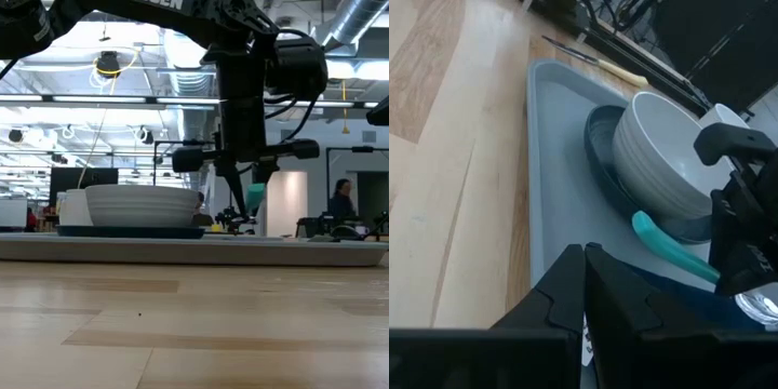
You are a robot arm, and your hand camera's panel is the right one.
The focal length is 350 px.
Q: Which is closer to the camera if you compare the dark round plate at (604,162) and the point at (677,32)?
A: dark round plate at (604,162)
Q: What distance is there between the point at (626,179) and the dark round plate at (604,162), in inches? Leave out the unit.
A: 1.5
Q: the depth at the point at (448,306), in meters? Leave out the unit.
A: 0.202
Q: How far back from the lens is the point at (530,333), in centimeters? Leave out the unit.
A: 3.5
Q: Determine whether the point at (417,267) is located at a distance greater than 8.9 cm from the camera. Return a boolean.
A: true
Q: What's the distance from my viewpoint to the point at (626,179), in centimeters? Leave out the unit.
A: 35.3
